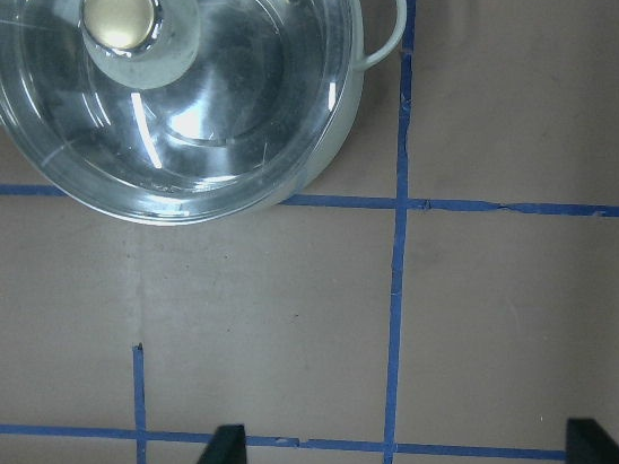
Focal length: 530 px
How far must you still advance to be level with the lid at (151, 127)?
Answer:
26.9cm
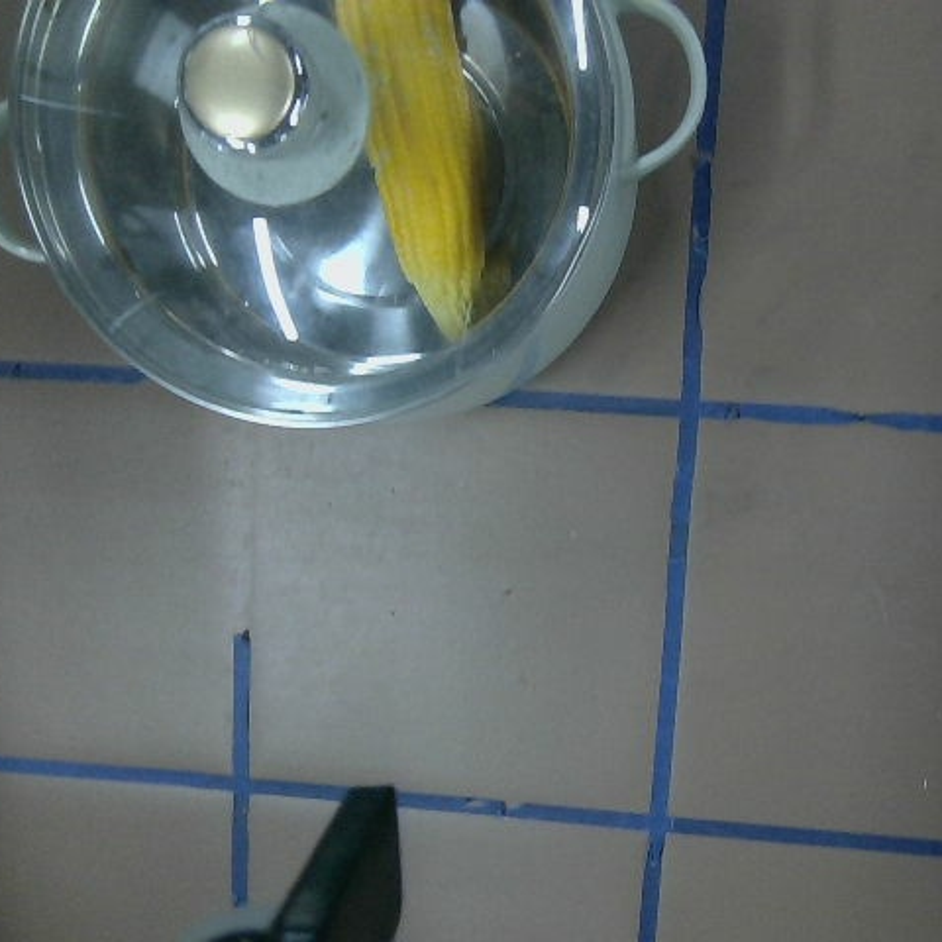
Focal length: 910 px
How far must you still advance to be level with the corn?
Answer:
25.7cm
